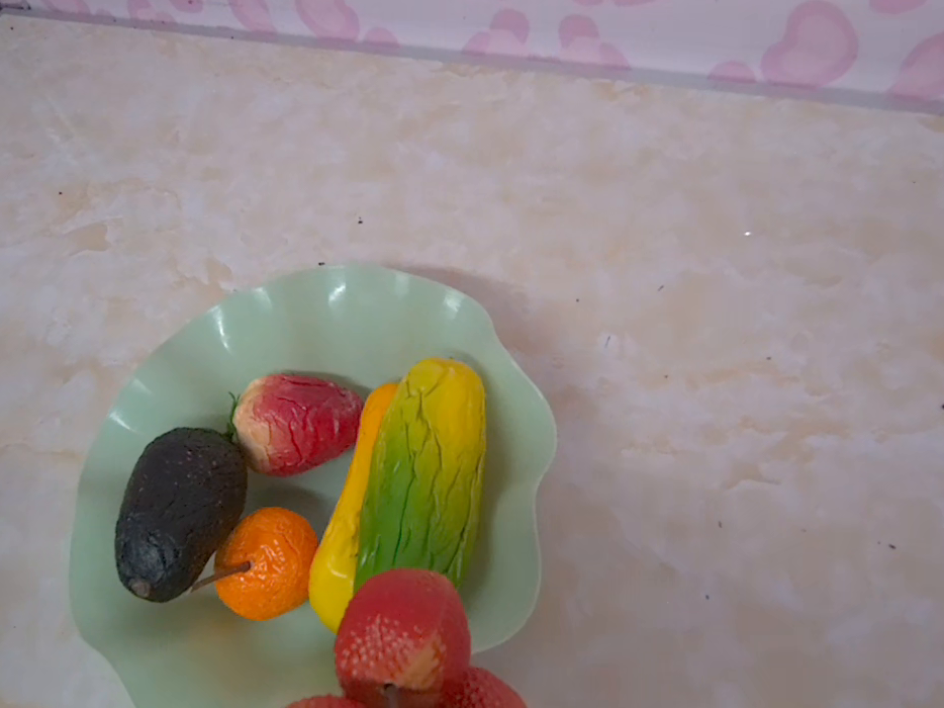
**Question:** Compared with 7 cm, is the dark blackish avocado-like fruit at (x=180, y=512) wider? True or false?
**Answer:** false

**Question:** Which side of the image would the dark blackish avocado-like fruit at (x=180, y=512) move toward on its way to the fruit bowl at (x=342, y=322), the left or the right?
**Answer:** right

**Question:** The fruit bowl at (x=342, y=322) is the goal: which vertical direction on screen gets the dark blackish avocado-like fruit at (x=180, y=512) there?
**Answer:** up

